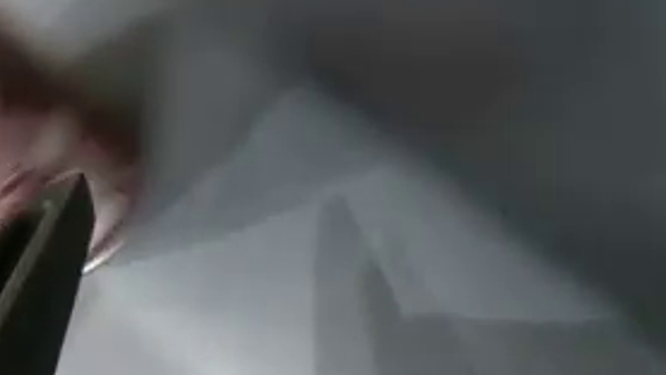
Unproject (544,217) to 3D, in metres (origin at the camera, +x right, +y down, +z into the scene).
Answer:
(0.067, 0.010, 0.248)

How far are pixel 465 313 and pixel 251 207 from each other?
0.254 ft

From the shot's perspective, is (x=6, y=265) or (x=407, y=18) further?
(x=407, y=18)

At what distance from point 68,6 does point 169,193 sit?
0.288 ft

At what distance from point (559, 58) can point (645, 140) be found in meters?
0.040

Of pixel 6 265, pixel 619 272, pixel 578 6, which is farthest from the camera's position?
pixel 578 6

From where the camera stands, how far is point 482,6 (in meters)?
0.278

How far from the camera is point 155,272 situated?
255 mm

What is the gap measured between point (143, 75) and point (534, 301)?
0.510 ft

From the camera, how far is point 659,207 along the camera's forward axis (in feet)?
0.805

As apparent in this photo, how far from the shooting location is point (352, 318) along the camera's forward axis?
0.243 meters

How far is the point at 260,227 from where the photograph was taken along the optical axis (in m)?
0.257

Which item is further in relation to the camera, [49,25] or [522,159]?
[49,25]

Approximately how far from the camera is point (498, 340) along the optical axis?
236 millimetres

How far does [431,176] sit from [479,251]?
0.096 feet

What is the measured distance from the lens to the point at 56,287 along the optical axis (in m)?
0.107

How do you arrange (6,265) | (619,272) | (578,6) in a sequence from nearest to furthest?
(6,265), (619,272), (578,6)

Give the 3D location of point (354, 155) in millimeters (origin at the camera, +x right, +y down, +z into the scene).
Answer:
(7, -11, 263)

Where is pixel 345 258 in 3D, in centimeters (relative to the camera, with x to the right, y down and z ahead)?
(0.4, 2.3, 25.1)

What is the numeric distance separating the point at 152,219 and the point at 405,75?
98 mm

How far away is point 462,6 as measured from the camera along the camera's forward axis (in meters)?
0.279

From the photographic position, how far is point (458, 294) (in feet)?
0.795

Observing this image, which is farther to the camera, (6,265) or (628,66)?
(628,66)
